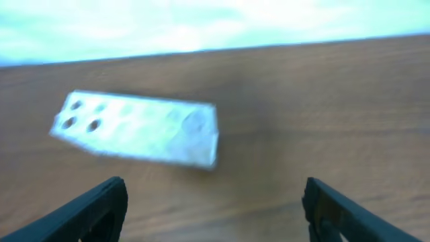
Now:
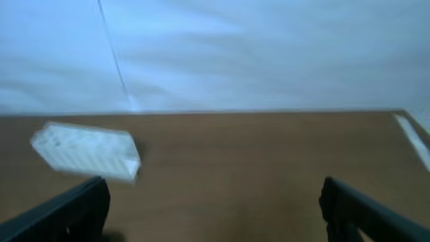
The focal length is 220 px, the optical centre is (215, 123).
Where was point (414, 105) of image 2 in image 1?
out of view
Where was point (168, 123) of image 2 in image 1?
[241, 66]
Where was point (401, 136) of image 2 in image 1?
out of view
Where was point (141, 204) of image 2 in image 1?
[233, 201]
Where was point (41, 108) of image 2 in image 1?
[48, 51]
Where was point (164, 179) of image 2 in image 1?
[256, 160]
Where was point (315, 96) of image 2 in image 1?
out of view
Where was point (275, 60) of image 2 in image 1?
out of view
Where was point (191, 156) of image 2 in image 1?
[287, 122]
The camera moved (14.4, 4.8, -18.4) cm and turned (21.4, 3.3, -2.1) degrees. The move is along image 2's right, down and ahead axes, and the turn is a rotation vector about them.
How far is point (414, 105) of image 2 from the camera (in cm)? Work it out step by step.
Same point in image 1: out of view, so can't triangulate
Estimated depth ≈ 62.7 cm
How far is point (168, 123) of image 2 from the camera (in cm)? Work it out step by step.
Same point in image 1: (241, 66)
Lens distortion: small
Without the rotation = (241, 66) rotated by (-21.4, -3.3, 2.1) degrees = (228, 150)
Parallax in x = 228 - 168 = 60 px
Pixels from centre = 228 - 215 = 13 px
Depth = (focal length · move right - pixels from centre · move ahead) / parallax = (220 · 14.4 - 13 · (-18.4)) / 60 = (3168 - (-239.2)) / 60 = 3407.2 / 60 = 56.8 cm
